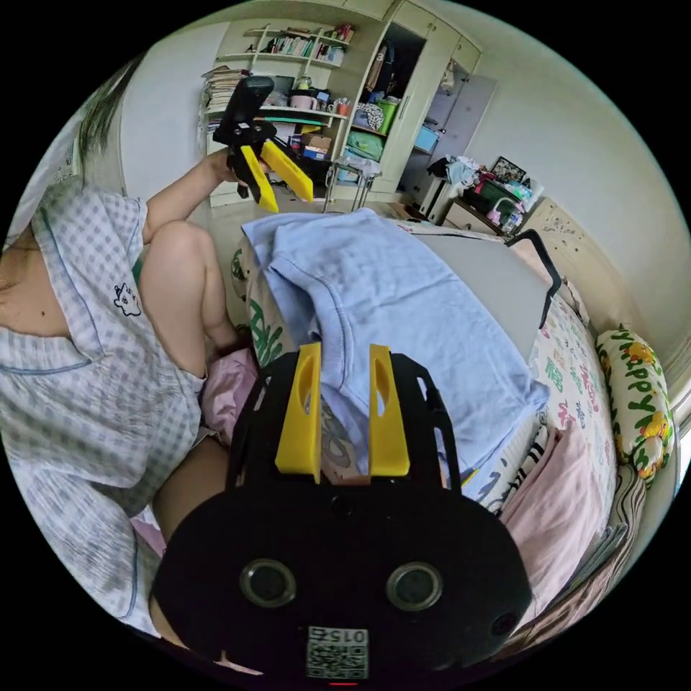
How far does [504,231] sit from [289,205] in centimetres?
200.9

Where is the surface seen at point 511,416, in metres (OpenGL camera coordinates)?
(0.255, -0.104, -0.236)

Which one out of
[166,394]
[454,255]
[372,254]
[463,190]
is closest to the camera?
[166,394]

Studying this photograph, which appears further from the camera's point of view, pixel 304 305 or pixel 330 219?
pixel 330 219

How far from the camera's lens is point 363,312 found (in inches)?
11.31

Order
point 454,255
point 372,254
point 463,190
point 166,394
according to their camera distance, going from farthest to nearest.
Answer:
point 463,190 → point 454,255 → point 372,254 → point 166,394

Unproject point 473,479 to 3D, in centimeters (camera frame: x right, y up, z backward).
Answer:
(16.3, -16.6, -19.3)

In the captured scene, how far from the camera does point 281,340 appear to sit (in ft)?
1.040

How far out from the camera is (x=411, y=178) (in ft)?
6.929

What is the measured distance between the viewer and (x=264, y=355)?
0.370 m

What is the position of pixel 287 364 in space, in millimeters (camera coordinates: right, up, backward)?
(-29, -8, -98)

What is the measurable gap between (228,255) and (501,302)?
4.678ft

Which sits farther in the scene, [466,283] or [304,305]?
[466,283]

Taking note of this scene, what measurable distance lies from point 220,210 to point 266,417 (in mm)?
2137

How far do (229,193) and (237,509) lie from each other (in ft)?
7.292

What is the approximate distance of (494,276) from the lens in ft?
1.857

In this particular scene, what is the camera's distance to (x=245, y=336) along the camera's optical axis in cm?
62.1

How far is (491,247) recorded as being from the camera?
82.1 cm

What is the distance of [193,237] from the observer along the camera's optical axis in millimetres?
282

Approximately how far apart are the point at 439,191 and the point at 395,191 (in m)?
0.776

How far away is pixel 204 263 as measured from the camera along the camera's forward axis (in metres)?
0.333

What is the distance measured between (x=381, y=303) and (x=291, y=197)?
84.19 inches

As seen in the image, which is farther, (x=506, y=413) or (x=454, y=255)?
(x=454, y=255)
